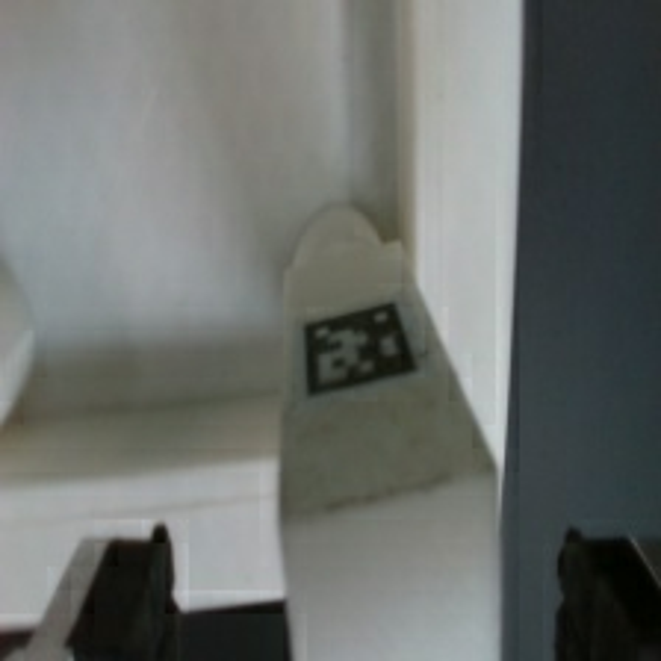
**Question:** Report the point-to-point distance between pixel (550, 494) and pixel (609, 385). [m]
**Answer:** About 0.031 m.

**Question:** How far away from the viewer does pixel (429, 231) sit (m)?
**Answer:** About 0.125 m.

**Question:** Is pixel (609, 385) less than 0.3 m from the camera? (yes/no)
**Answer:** Yes.

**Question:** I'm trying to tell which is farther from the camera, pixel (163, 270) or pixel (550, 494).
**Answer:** Pixel (550, 494).

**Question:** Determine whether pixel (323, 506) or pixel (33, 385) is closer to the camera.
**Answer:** Pixel (323, 506).

